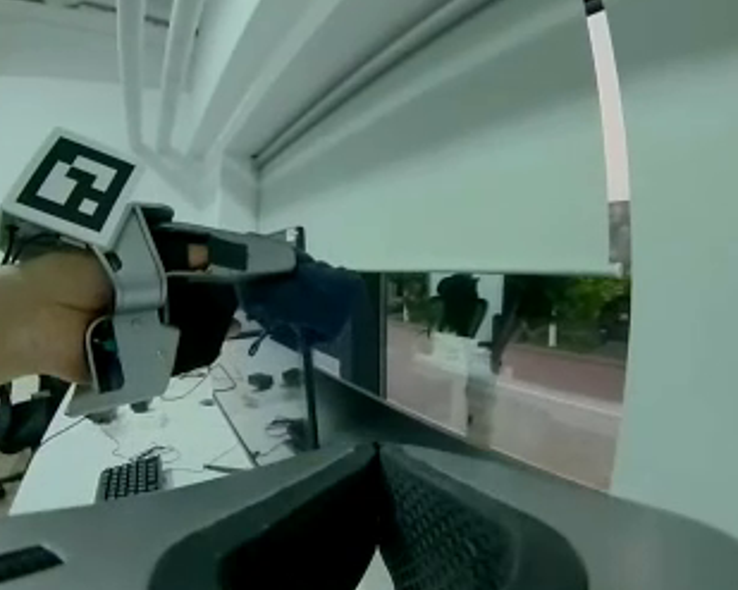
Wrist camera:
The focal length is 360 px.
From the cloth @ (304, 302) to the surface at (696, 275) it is 483mm.
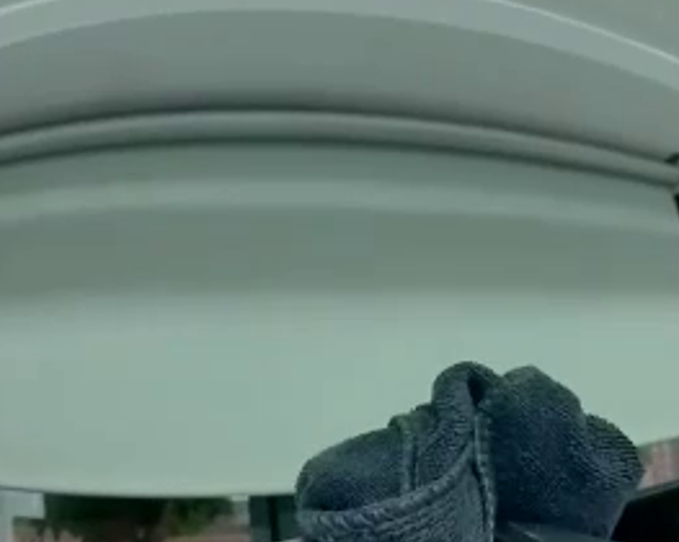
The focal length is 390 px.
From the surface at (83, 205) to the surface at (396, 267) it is 543mm.
